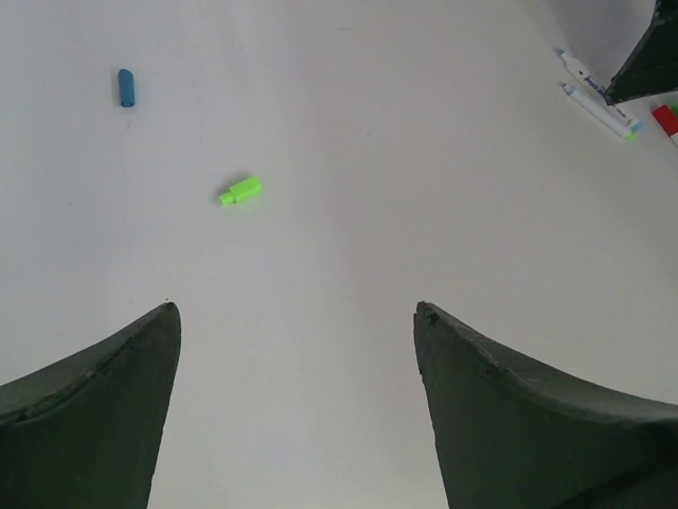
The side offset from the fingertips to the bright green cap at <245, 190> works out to 0.04 m to the left.
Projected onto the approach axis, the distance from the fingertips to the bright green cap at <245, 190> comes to 0.20 m.
